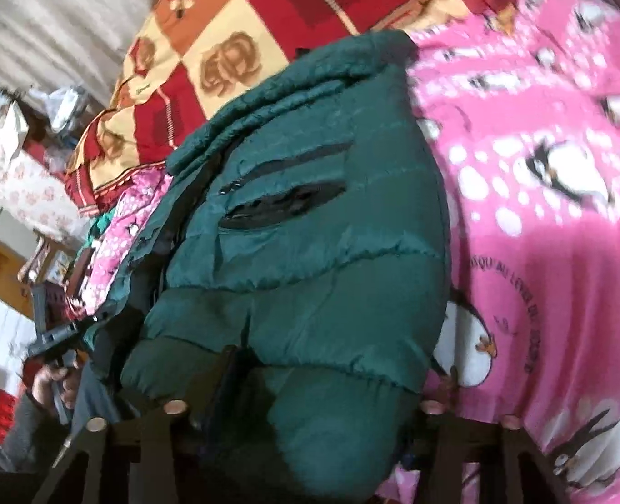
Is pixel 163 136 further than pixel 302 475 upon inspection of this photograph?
Yes

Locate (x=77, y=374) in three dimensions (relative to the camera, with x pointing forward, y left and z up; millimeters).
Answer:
(283, 351, -174)

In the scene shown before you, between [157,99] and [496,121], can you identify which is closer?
[496,121]

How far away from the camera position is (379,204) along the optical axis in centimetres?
11.8

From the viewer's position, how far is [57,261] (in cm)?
119.8

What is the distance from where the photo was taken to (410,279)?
0.303ft

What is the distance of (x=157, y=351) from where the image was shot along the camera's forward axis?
0.467 ft

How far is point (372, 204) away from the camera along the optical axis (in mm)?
120

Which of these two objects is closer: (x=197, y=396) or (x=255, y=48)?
(x=197, y=396)

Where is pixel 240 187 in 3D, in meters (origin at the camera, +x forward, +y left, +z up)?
(0.226, 0.058, 0.055)

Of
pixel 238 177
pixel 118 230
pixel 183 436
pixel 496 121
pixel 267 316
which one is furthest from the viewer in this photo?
pixel 118 230

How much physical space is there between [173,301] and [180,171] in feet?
1.10

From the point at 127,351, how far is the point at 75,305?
692 millimetres

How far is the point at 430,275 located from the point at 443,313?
0.048ft

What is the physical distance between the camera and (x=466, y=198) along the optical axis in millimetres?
126

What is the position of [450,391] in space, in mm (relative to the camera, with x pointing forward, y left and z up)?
(98, -61, -57)

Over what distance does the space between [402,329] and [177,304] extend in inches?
5.93

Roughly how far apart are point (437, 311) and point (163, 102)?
0.89m

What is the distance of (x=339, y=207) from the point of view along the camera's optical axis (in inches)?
5.26

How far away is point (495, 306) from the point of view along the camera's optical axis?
9.7 cm

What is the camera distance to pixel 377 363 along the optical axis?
0.08m

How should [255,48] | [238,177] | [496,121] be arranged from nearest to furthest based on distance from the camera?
1. [496,121]
2. [238,177]
3. [255,48]

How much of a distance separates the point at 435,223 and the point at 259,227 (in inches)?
4.05
